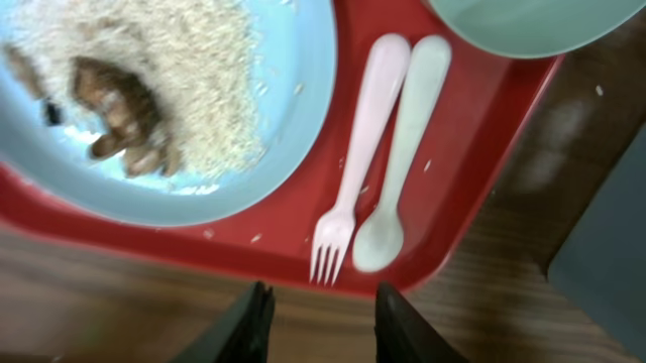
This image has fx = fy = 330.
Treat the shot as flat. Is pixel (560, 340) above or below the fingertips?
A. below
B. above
A. below
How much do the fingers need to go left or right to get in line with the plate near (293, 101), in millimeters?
17 mm to the left
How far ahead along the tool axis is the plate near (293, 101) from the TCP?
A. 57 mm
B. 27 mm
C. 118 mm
C. 118 mm
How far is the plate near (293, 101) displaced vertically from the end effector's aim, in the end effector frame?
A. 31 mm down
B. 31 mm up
B. 31 mm up
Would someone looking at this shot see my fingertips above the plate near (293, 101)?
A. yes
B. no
B. no
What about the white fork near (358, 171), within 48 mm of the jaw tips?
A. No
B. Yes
A. No
